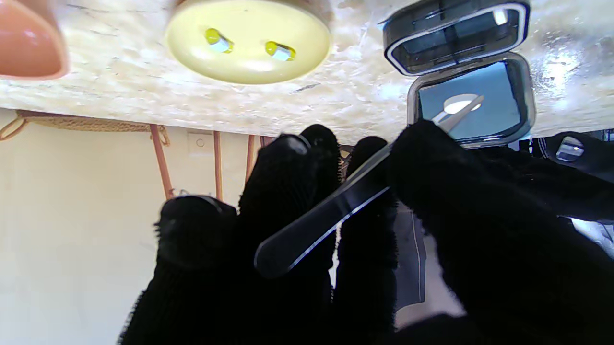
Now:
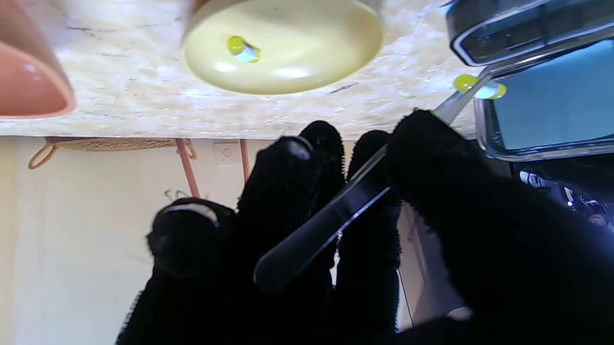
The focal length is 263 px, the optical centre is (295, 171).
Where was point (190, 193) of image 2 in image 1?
[161, 181]
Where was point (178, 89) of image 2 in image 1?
[158, 72]
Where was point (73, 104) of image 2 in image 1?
[65, 69]
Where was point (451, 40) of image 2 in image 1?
[385, 50]
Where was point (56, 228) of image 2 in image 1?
[21, 200]
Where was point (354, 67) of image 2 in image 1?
[309, 67]
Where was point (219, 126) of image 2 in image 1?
[194, 115]
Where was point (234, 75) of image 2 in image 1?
[209, 62]
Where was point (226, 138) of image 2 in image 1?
[200, 128]
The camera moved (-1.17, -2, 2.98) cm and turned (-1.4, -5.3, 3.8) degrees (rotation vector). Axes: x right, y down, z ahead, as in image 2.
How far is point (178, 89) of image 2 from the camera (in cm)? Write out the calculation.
Same point in image 1: (158, 72)
Lens distortion: small
With the camera's turn undone = (158, 72) rotated by (1.4, 5.3, -3.8) degrees = (180, 77)
Parallax in y = 77 - 89 = -12 px
Pixels from centre = 77 - 171 = -94 px
Depth = (focal length * move down - pixels from centre * move ahead) / parallax = (263 * (-2) - (-94) * 2.98) / (-12) = (-526 - (-280.12)) / (-12) = -245.88 / (-12) = 20.5 cm
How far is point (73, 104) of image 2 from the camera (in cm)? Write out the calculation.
Same point in image 1: (65, 69)
Lens distortion: small
With the camera's turn undone = (65, 69) rotated by (1.4, 5.3, -3.8) degrees = (97, 83)
Parallax in x = 97 - 73 = 24 px
Pixels from centre = 97 - 295 = -198 px
Depth = (focal length * move right - pixels from centre * move ahead) / parallax = (263 * (-1.17) - (-198) * 2.98) / 24 = (-307.71 - (-590.04)) / 24 = 282.33 / 24 = 11.8 cm
